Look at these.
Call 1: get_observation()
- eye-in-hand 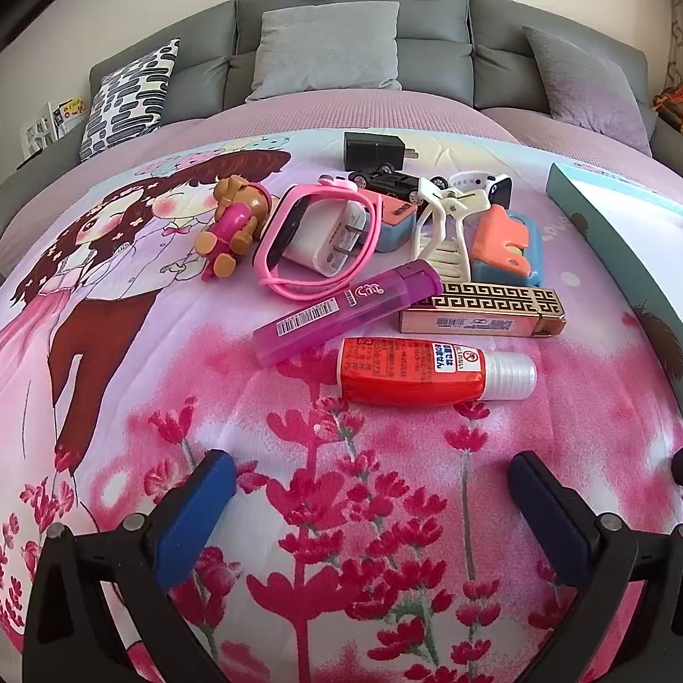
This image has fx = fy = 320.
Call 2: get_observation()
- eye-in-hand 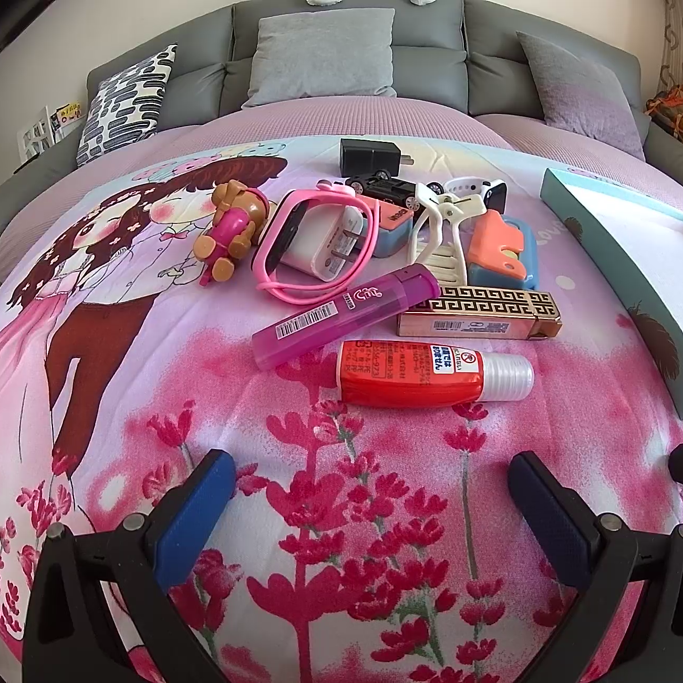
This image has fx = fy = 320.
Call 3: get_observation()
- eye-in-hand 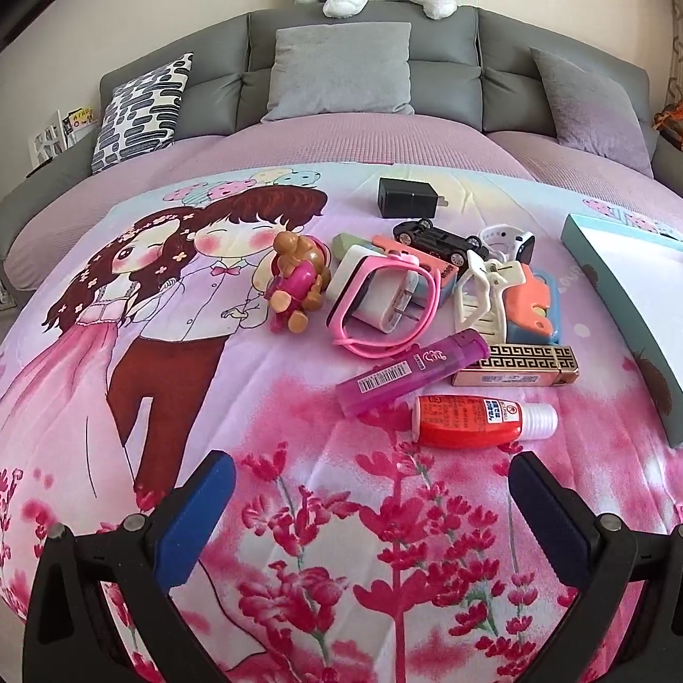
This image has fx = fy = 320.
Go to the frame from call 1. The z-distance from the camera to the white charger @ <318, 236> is 14.6 centimetres.
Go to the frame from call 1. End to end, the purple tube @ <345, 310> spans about 8.0 centimetres.
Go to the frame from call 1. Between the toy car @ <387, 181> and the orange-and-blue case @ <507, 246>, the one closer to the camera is the orange-and-blue case.
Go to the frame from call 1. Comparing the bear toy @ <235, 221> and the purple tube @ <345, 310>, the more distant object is the bear toy.
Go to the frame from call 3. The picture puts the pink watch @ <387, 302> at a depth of 18.0 centimetres.
